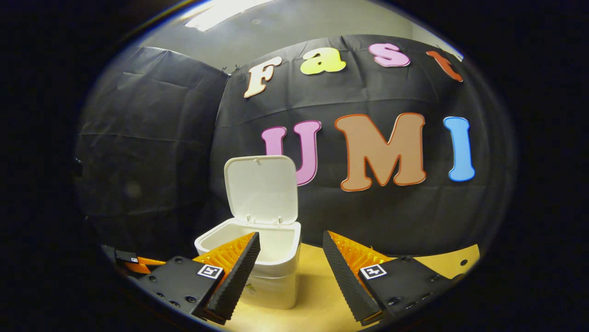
The distance between the lens and the surface at (247, 134) is 78 cm.
The surface at (247, 134) and the surface at (177, 258) sit about 81 cm from each other.
In this image, the depth of the surface at (312, 188) is roughly 62 cm.
The photo places the surface at (381, 106) at a depth of 43 cm.
The surface at (172, 248) appears at a camera distance of 80 cm.
When the surface at (412, 233) and the surface at (177, 258) are compared by distance to the camera, the closer is the surface at (177, 258).
Measured from the camera, the surface at (243, 182) is 35 cm away.
